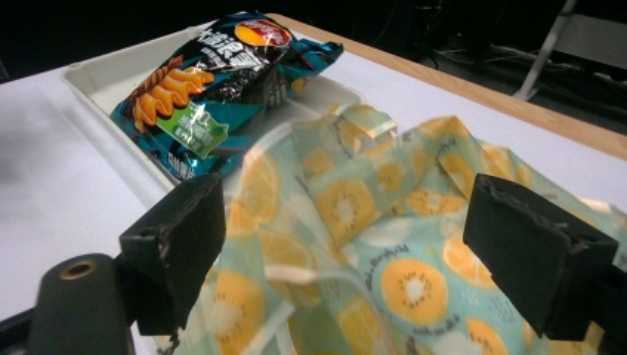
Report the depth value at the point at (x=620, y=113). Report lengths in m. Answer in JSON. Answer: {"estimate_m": 1.446}
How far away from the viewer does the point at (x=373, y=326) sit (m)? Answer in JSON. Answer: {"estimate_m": 0.148}
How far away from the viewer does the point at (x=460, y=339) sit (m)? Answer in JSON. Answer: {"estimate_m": 0.194}
